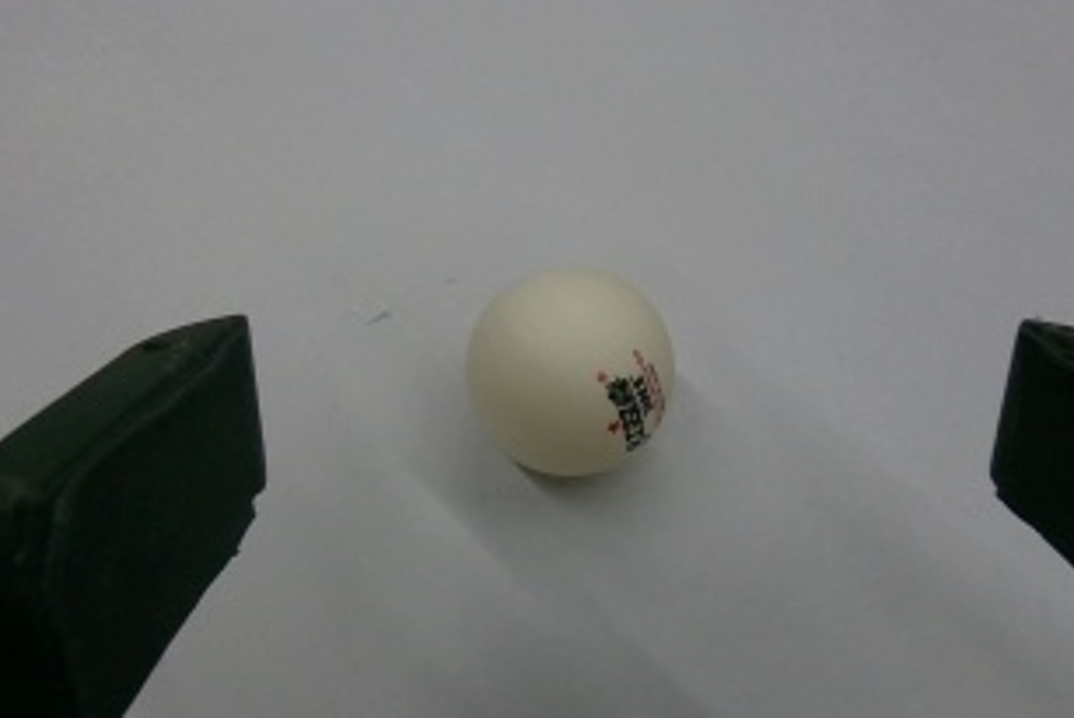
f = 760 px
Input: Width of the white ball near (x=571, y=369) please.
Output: 3.6 cm
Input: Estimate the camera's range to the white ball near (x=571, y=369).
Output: 12.8 cm
